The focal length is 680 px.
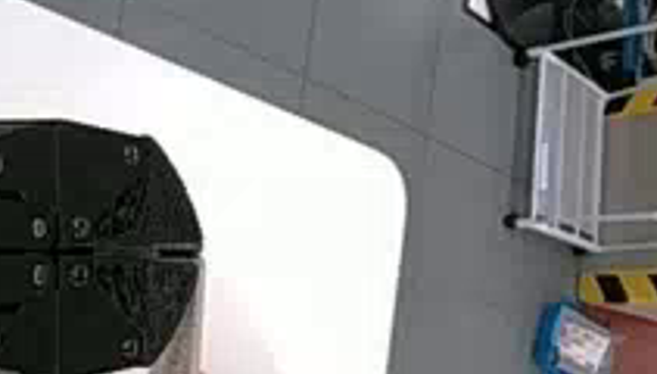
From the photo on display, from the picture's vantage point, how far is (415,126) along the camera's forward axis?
1743 mm

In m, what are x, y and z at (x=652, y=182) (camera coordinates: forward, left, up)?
(2.028, -1.024, 0.019)

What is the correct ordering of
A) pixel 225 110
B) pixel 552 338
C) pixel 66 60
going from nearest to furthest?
pixel 66 60 < pixel 225 110 < pixel 552 338

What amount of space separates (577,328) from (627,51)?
3.232ft

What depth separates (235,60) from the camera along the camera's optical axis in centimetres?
143.2

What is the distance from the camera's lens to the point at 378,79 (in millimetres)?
1678

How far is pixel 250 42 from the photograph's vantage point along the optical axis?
1.464m

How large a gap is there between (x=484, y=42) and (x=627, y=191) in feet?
2.235

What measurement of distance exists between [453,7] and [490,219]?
23.68 inches

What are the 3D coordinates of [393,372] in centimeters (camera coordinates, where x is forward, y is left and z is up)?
(159.0, -15.8, -44.7)

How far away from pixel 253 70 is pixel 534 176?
0.905 metres

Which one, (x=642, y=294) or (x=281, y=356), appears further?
(x=642, y=294)

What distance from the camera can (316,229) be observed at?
1.600ft

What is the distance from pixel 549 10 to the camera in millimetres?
2161

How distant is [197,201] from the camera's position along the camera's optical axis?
434 millimetres

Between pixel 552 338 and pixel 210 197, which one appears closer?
pixel 210 197

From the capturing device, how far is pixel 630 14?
90.89 inches

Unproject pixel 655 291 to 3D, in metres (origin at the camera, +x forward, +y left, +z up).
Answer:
(1.952, -1.010, -0.319)

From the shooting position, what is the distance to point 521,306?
6.372ft

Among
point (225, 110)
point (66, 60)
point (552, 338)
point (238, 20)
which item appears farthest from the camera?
point (552, 338)

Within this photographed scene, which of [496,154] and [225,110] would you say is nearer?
[225,110]

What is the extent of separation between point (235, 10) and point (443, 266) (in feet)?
2.634

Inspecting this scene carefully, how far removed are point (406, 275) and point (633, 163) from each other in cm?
96.0
